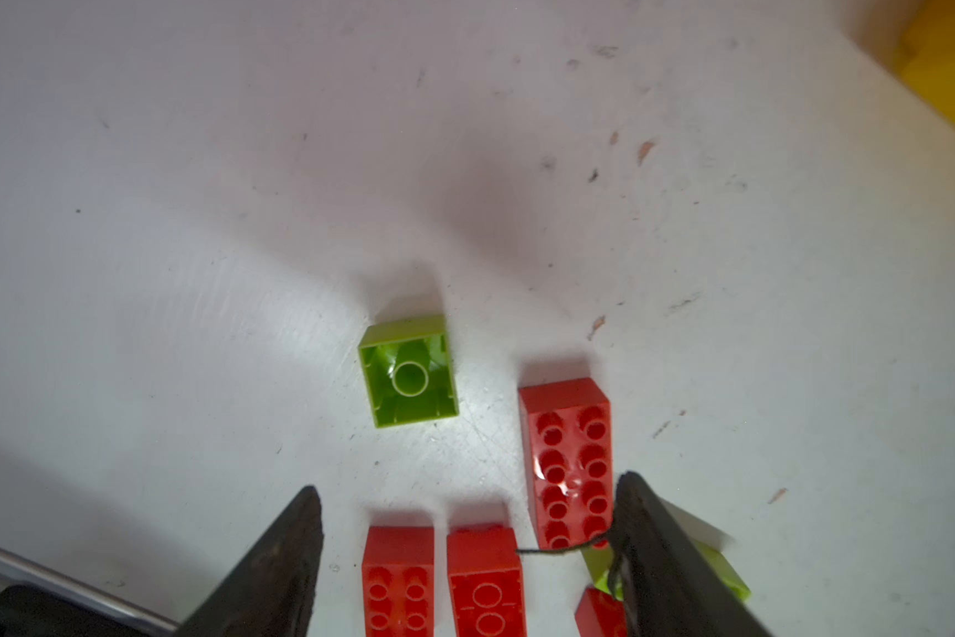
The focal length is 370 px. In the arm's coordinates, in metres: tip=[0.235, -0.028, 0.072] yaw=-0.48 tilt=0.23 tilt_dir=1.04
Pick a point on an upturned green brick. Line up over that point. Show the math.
Upturned green brick: pixel (409, 372)
Spot straight below the gripper: (431, 416)
Error right in the picture ≈ -0.009 m
Error up in the picture ≈ 0.015 m
Picture right, in the arm's axes = (cos(yaw), sin(yaw)) = (cos(-0.48), sin(-0.48)) = (0.887, -0.462)
Picture up, in the arm's axes = (-sin(yaw), cos(yaw)) = (0.462, 0.887)
Move = error right × picture right + error up × picture up = -0.009 × (0.887, -0.462) + 0.015 × (0.462, 0.887) = (-0.001, 0.017) m
Goal = tip + move = (0.235, -0.028) + (-0.001, 0.017) = (0.234, -0.011) m
Length of the move = √((-0.001)² + 0.017²) = 0.017 m
Lined up before the move (within 0.02 m)? 0.017 < 0.02, so yes
